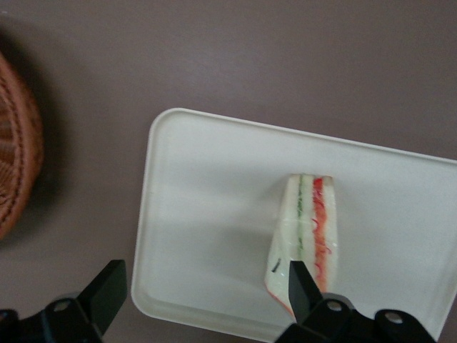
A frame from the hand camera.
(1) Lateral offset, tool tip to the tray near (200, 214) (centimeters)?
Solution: 2.3 cm to the left
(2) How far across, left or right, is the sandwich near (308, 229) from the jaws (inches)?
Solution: 3.5 in to the right
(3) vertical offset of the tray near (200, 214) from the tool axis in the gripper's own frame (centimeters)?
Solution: 2.2 cm down
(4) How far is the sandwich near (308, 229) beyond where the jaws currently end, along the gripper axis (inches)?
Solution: around 4.1 in
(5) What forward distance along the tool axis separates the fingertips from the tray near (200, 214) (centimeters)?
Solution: around 16.5 cm
